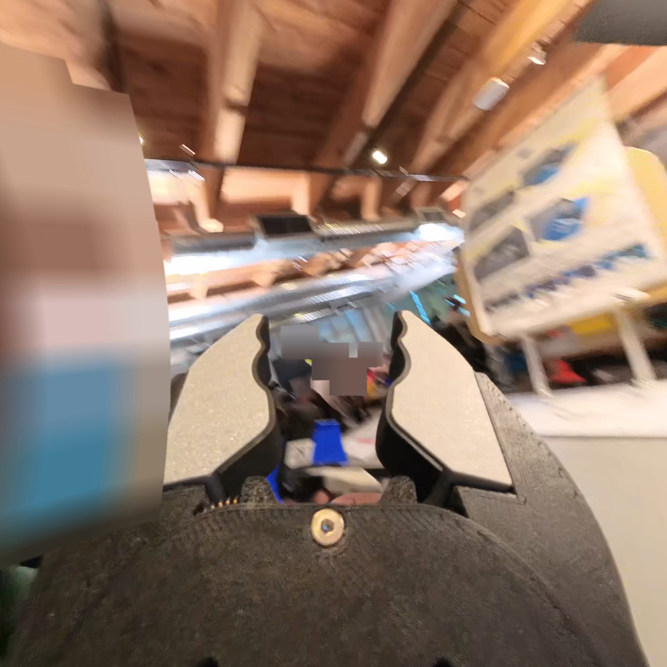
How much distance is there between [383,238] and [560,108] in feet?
12.58

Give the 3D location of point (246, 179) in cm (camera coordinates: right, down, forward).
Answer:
(-96.6, -171.1, 310.8)

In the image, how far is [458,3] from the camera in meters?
2.28

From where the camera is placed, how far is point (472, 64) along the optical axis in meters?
2.83

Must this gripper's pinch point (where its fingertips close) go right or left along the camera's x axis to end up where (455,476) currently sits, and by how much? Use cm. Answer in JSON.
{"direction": "right", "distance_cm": 2.8}

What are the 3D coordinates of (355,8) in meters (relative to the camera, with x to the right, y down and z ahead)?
(0.159, -2.346, 2.018)

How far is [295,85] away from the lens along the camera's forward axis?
2.38 m

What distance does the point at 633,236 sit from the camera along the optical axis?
0.40 metres

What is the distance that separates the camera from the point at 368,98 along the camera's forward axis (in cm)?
244.2

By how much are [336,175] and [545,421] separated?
3289mm

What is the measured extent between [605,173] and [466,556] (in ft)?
2.00

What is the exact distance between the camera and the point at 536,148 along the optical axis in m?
0.55

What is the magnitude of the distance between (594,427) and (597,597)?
494mm

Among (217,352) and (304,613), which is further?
(217,352)

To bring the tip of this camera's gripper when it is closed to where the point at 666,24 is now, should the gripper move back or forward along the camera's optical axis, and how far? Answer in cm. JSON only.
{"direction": "forward", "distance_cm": 19.7}

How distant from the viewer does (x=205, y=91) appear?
215.7 centimetres

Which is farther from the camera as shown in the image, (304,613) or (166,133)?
(166,133)

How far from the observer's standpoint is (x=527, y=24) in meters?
2.43

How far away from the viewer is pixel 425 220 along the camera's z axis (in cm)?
438.1

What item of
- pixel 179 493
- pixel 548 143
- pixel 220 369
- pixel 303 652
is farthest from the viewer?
pixel 548 143

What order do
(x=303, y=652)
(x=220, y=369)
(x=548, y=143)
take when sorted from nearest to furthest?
(x=303, y=652) < (x=220, y=369) < (x=548, y=143)

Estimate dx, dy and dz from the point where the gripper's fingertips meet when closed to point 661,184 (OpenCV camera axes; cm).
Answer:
(44.0, -19.0, 23.0)

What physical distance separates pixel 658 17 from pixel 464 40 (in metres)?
3.38

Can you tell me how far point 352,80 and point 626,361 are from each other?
2977 mm

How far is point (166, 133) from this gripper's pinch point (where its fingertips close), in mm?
3075

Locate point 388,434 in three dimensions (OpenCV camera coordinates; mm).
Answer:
(15, 27, 74)

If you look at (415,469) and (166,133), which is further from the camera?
(166,133)
